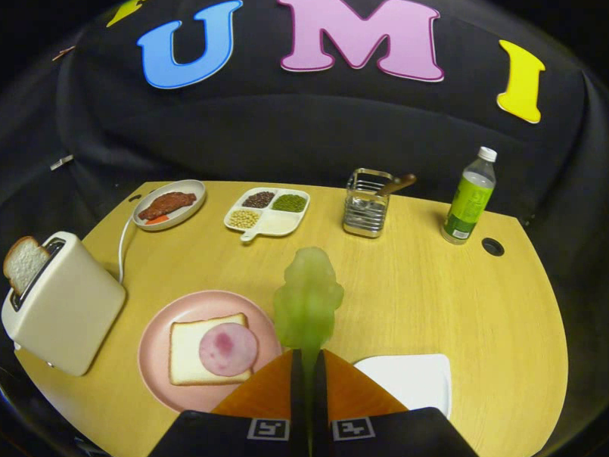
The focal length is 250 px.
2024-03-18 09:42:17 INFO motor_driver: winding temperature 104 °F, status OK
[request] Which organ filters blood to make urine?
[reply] The kidney
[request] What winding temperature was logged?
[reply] The logged winding temperature was 104 °F.
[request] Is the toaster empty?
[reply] No, a slice of bread is sticking out of it.
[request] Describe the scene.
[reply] A gripper holds a green leaf, possibly lettuce, over a light wooden table set with sandwich ingredients. There is a pink plate with bread and a round pink slice, along with a toaster, a bottle and several dishes. Large colorful letters hang on dark fabric behind the table.
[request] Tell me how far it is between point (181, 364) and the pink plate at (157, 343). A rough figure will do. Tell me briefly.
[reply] 0.06m
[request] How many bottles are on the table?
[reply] There is one bottle on the table.
